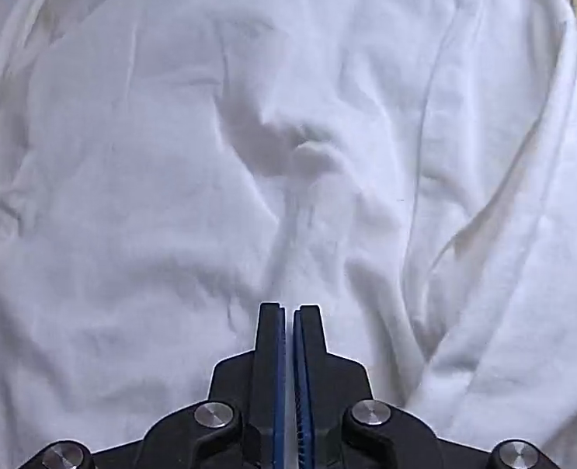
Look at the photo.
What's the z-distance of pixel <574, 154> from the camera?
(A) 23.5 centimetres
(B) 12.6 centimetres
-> B
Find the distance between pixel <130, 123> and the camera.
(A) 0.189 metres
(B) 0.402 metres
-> A
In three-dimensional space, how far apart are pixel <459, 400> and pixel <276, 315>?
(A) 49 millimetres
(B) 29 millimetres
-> A
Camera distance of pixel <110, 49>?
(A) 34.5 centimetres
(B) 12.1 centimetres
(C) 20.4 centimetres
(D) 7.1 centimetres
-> C
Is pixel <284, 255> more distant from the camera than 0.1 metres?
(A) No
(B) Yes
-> B
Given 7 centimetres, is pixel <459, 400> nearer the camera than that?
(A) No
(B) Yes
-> A
